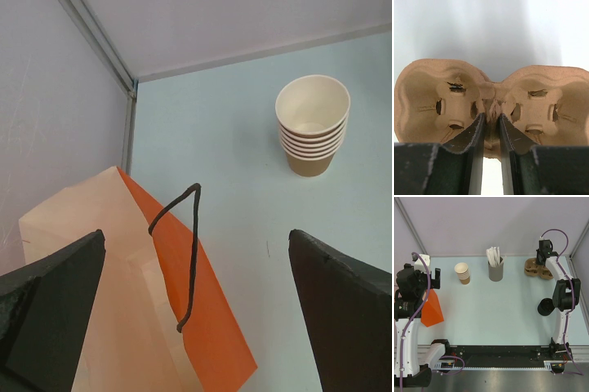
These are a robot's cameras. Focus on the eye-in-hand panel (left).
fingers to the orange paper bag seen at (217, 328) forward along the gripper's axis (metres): 0.024
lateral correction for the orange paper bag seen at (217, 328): right
